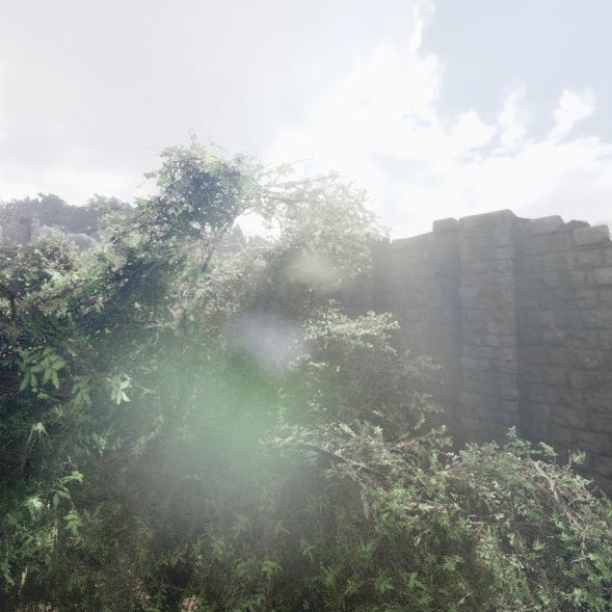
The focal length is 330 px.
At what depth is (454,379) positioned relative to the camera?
1007 centimetres

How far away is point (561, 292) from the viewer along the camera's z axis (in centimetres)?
836

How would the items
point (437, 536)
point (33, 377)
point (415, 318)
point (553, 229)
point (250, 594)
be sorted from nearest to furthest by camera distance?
point (33, 377) < point (250, 594) < point (437, 536) < point (553, 229) < point (415, 318)

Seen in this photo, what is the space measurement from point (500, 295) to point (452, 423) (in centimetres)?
401

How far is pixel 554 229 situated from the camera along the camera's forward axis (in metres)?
8.48

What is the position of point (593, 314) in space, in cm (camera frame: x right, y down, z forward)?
(674, 19, 794)

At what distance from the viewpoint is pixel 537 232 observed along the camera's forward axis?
8.72 metres

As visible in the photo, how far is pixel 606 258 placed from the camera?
7819 millimetres

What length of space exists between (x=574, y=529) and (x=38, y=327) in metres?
3.60

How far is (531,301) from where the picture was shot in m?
8.79

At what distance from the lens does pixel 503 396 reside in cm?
878

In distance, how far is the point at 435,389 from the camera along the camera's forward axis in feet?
34.2

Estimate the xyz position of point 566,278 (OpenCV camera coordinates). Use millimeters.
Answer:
(6410, -673, 8305)

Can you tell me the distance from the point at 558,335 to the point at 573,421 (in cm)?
206

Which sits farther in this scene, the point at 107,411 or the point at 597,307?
the point at 597,307

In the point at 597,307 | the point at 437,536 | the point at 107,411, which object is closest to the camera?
the point at 437,536

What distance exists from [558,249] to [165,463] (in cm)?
973

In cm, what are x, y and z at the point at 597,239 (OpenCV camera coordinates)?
(683, -156, 790)

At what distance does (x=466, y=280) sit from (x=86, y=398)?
9.85m

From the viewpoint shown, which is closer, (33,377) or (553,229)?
(33,377)

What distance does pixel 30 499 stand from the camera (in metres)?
2.12

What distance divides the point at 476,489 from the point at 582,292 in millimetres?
7432

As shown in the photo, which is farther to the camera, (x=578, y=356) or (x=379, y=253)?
(x=379, y=253)
